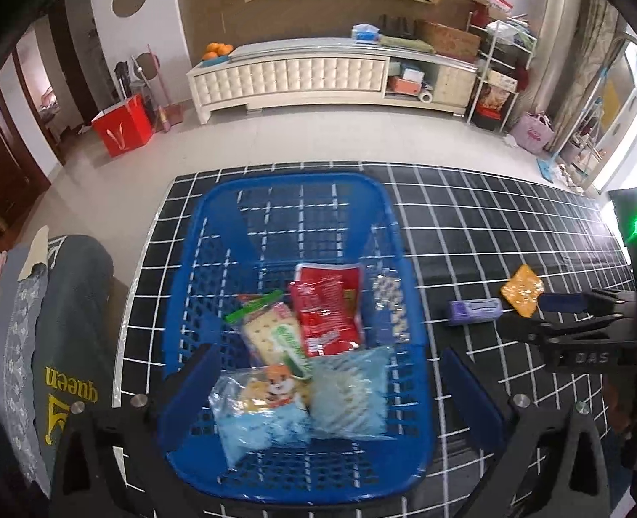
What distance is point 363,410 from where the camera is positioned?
0.162 metres

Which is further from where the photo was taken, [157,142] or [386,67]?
[157,142]

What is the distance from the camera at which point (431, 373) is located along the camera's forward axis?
0.244m

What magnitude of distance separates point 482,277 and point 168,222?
0.478 meters

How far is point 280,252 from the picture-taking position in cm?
32.3

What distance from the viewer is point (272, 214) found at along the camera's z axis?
0.356m

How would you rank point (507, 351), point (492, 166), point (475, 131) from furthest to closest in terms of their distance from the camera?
point (475, 131)
point (492, 166)
point (507, 351)

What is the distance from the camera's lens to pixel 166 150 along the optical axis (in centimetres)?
122.8

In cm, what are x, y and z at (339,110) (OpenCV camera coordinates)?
(11.4, -85.8, 131.2)

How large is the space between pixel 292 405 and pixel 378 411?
0.231 ft

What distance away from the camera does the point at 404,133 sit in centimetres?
119.9

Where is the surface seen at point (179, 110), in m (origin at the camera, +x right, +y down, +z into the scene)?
(-0.995, -1.057, 1.408)

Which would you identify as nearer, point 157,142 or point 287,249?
point 287,249

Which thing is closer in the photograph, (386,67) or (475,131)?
(386,67)

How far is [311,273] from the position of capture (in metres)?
0.287

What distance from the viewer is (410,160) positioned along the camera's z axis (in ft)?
3.567

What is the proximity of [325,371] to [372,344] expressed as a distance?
0.210 feet

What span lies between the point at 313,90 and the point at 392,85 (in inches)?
18.09

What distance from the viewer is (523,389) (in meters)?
0.218

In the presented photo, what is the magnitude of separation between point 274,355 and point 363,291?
0.360 ft

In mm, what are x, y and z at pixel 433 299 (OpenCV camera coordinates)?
(140, 48, 290)

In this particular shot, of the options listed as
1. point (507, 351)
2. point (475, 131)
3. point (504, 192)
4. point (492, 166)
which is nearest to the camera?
point (507, 351)

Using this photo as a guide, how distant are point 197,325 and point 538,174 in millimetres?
1808
